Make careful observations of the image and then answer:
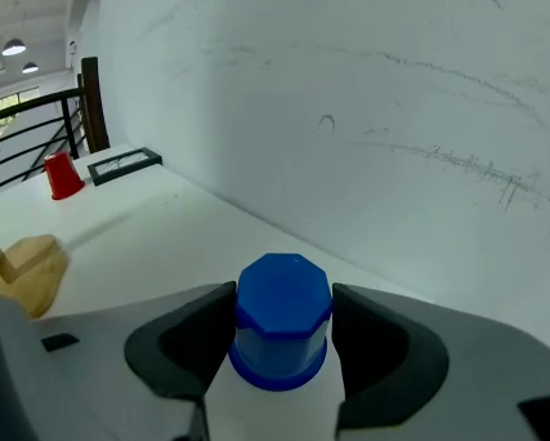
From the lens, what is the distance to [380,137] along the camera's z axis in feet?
0.422

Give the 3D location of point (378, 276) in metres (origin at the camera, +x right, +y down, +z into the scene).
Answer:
(0.107, 0.062, 0.190)

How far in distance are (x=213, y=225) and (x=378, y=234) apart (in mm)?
192

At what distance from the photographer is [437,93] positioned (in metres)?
0.089

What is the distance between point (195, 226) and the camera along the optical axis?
0.243m

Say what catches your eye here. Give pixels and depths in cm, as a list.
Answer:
- blue cup (282, 321): 8.3 cm

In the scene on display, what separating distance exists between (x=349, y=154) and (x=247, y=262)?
146 mm

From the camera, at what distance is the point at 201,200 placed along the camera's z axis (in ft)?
0.951

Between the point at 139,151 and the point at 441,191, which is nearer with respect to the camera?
the point at 441,191

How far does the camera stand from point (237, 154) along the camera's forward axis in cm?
23.3

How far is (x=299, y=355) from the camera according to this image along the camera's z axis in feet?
0.306

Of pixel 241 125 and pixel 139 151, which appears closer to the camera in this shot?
pixel 241 125

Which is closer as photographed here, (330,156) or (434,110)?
(434,110)

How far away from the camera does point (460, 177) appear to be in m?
0.105

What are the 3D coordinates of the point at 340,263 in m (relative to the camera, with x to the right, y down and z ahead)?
(0.071, 0.048, 0.206)

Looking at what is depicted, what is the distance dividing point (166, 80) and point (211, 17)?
153mm

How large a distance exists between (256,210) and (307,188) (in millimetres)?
88

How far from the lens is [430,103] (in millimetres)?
95
